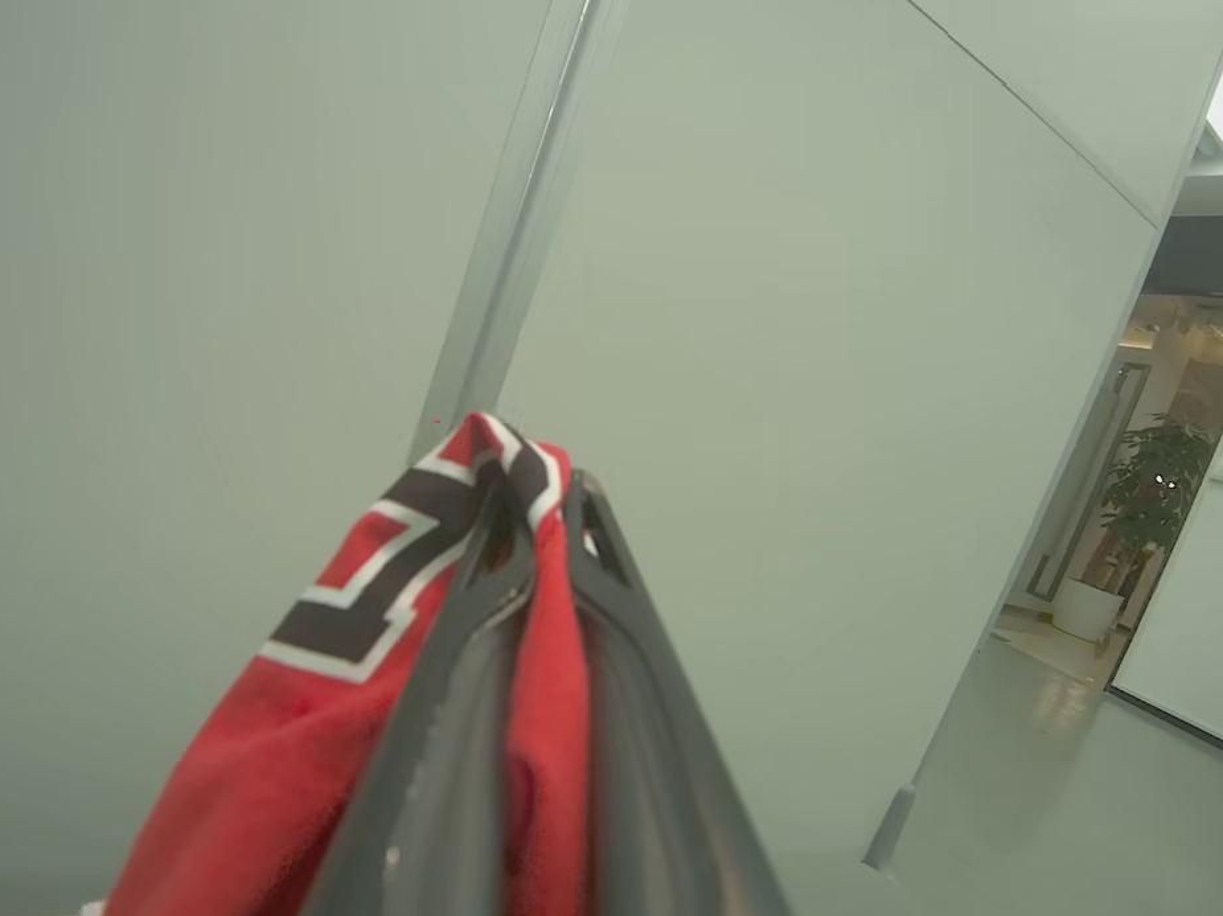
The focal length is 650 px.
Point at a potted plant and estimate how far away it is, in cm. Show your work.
Location: (1162, 464)
Edges: (1088, 638), (1179, 418)
Span in the image = sqrt((1179 - 1088)^2 + (638 - 418)^2) = 238 px
Actual span ≈ 131.2 cm
Distance = focal length * actual span / span in the image = 650 * 131.2 / 238 = 358.3 cm
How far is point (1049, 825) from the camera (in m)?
1.71
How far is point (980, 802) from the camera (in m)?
1.73
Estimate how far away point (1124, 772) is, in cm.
222.1
